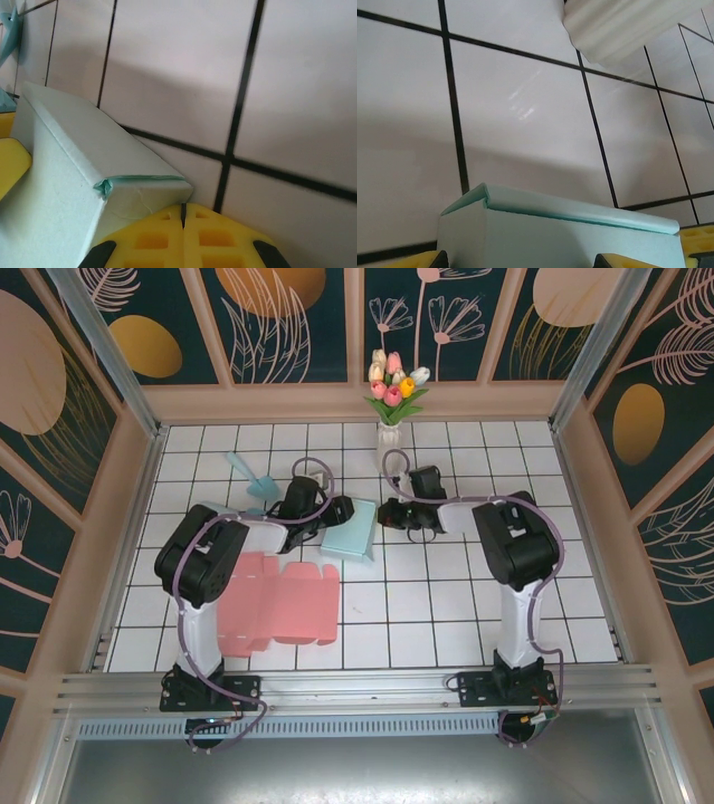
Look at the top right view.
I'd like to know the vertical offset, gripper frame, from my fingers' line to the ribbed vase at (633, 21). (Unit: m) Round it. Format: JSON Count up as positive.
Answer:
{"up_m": 0.07}
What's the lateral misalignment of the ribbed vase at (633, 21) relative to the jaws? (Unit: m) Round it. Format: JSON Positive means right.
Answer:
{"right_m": 0.07}
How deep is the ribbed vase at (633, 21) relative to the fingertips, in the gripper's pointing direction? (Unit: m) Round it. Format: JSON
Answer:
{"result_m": 0.12}
